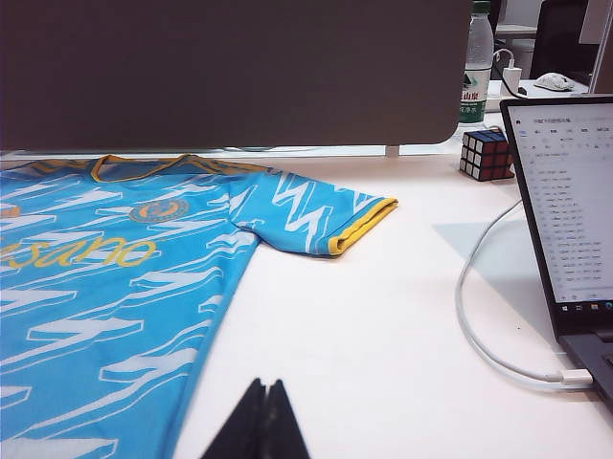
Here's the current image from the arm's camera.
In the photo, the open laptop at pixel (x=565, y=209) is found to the right of the gripper.
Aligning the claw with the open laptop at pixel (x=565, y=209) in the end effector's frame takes 20.4 cm to the right and 8.6 cm down.
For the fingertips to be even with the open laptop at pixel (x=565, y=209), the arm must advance 24.4 cm.
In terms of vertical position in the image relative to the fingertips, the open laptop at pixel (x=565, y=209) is further up.
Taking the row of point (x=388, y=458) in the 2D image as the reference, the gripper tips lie above it.
